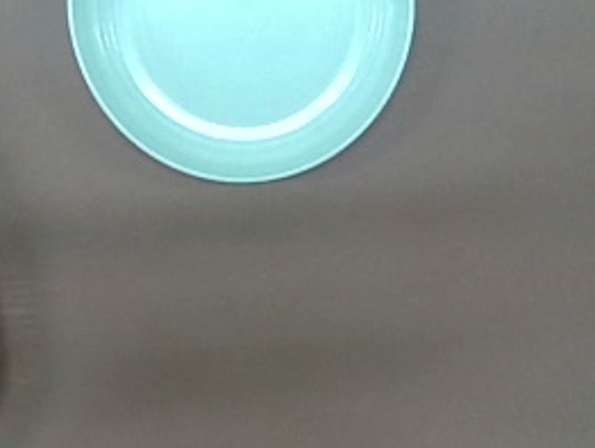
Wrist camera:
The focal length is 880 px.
Pixel (55,167) is how far from the camera in millimetres? Tell me briefly.
=> The distance between the lens and pixel (55,167) is 550 millimeters.
900 millimeters: is pixel (35,123) farther than that from the camera?
=> No.
Pixel (212,119) — depth in millimetres? Tell me briefly.
=> Seen from the camera, pixel (212,119) lies at a depth of 542 millimeters.
What depth would a depth sensor at the camera report for pixel (101,105) in millimetres? Tell me briefly.
=> In this image, the depth of pixel (101,105) is roughly 542 millimeters.
How far off is pixel (425,60) from whoever took this picture in millimetres? Tell me briefly.
=> The distance from the camera to pixel (425,60) is 545 millimeters.
Depth estimate for pixel (446,435), please. Use millimetres. Tell me briefly.
=> Looking through the camera, pixel (446,435) is about 601 millimeters away.
